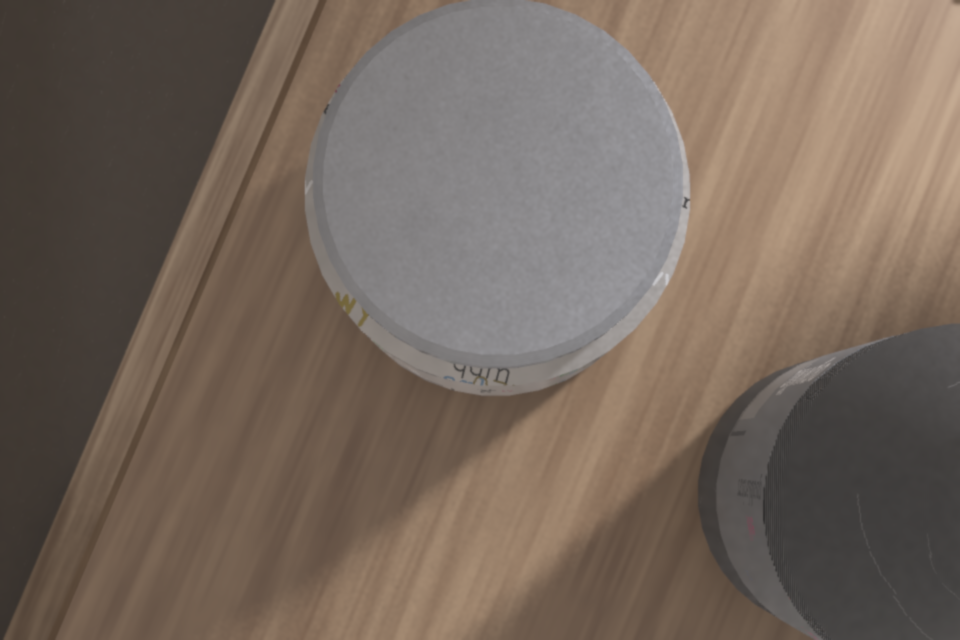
The Euclidean distance from the jar at <497, 195> to the spot at pixel <632, 201> measures 1 inch.
The distance between the lens and the jar at <497, 195> is 15 inches.
In the real scene, the spot at pixel <483, 502> and the spot at pixel <282, 247> are separated by 3 inches, point to point.
Between the spot at pixel <296, 209> and the spot at pixel <632, 201>, the nearer to the camera turns out to be the spot at pixel <632, 201>.
The spot at pixel <604, 215> appears at a camera distance of 15 inches.
A string stretched from the spot at pixel <296, 209> to the spot at pixel <515, 111> would measure 4 inches.
In the depth comparison of the spot at pixel <515, 111> and the spot at pixel <282, 247>, the closer one is the spot at pixel <515, 111>.
